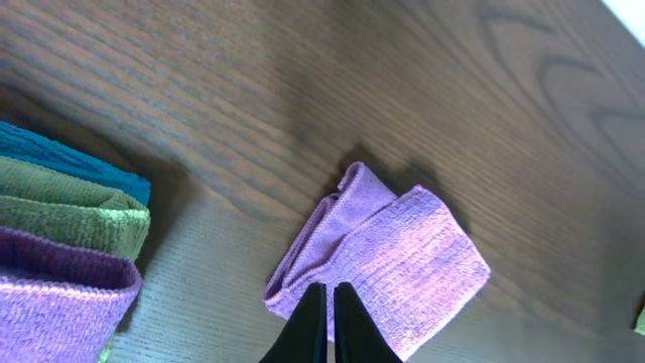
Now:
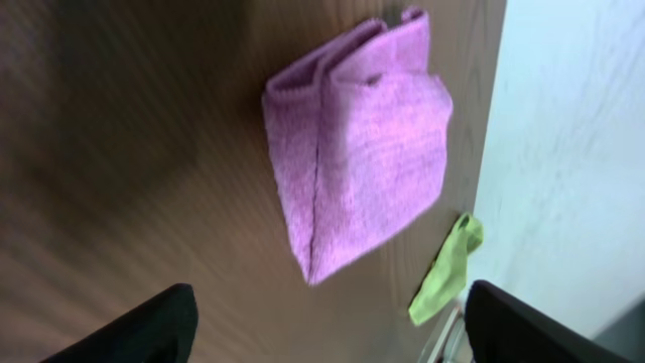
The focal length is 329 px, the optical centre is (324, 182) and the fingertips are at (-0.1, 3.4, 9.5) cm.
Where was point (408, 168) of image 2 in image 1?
[425, 275]
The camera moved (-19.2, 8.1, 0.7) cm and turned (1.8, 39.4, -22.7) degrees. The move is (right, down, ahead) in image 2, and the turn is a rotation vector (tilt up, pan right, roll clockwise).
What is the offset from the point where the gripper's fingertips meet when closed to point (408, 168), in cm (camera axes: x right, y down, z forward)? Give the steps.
In image 1: (425, 275)
Lens distortion: small
Corrected for the turn = (425, 275) rotated by (-1.8, -39.4, 22.7) degrees = (143, 280)
Disparity in x = 143 − 408 = -265 px
Pixels from centre = 143 − 324 = -181 px
Depth = (focal length × move right − pixels from centre × move ahead) ÷ disparity = (329 × (-19.2) − (-181) × 0.7) ÷ (-265) = (-6316.8 − (-126.7)) ÷ (-265) = -6190.1 ÷ (-265) = 23.4 cm
Right of the camera = (x − centre x) × depth ÷ focal length = (408 − 324) × 23.4 ÷ 329 = 6.0 cm
Down from the camera = (y − centre y) × depth ÷ focal length = (168 − 182) × 23.4 ÷ 329 = -1.0 cm
Offset = (right, down, depth) − fingertips = (6.0, -1.0, 23.4) − (-0.1, 3.4, 9.5) = (6.1, -4.4, 13.9) cm
Between the fingers? no
